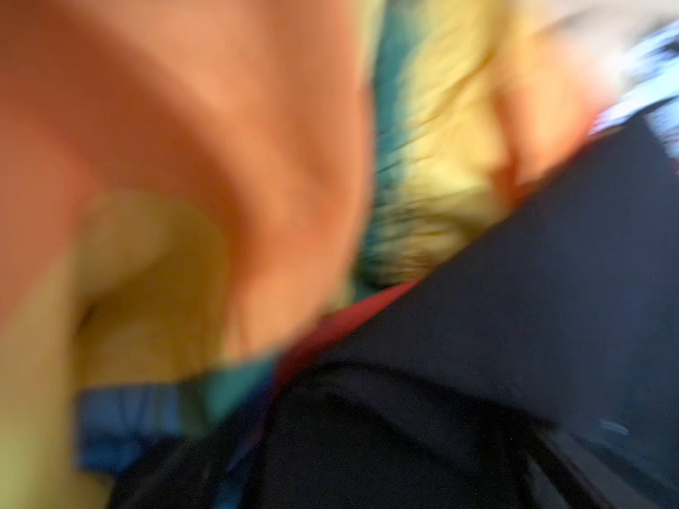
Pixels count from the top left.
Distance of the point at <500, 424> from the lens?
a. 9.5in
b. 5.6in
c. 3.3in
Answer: c
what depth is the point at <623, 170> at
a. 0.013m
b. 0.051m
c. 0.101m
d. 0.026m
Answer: c
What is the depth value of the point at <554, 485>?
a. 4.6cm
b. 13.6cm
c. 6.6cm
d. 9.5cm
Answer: c
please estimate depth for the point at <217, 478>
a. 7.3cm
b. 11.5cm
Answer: a
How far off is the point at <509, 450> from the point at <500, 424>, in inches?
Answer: 0.3in.
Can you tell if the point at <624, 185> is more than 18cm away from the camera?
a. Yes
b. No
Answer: b
